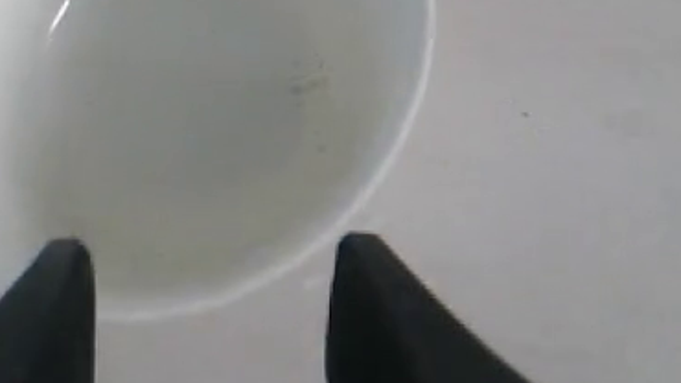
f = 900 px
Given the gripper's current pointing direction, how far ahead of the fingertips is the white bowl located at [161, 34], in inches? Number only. 5.8
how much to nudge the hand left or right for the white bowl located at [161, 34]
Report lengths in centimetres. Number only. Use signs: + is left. 1.3
